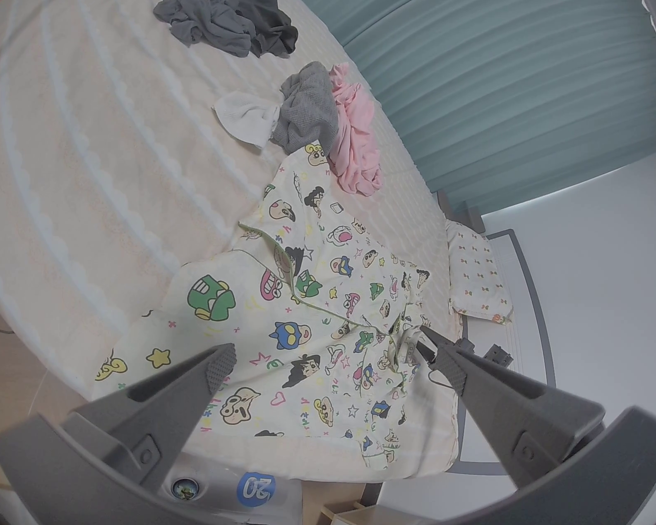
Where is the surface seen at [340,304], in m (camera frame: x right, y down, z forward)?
(0.022, 0.072, 0.368)

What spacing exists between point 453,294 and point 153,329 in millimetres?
1124

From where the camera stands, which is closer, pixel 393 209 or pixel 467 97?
pixel 393 209

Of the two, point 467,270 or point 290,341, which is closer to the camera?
point 290,341

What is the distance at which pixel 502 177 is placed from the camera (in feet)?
4.206

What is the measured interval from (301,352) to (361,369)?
0.505 feet

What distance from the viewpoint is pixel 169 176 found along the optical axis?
0.207 m

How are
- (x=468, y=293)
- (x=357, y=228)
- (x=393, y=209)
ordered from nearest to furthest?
(x=357, y=228) < (x=393, y=209) < (x=468, y=293)

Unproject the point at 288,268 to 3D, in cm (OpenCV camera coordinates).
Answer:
(-5.5, 0.8, 30.0)

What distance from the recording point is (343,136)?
1.280ft

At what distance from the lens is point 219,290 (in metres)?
0.223

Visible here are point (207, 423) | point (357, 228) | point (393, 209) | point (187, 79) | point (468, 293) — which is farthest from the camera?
point (468, 293)

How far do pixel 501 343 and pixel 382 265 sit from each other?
3.149 ft

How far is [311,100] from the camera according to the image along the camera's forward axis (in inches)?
11.86

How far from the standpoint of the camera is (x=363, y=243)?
44.9 cm

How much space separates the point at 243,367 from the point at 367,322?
0.264 m

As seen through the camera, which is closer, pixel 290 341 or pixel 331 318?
pixel 290 341

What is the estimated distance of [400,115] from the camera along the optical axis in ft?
4.081

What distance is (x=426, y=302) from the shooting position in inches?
27.66

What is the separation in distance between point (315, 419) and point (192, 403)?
0.281 m

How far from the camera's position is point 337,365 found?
33.2 cm

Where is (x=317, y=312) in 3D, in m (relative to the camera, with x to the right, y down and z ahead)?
(-0.016, 0.077, 0.329)

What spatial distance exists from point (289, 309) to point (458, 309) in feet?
3.253
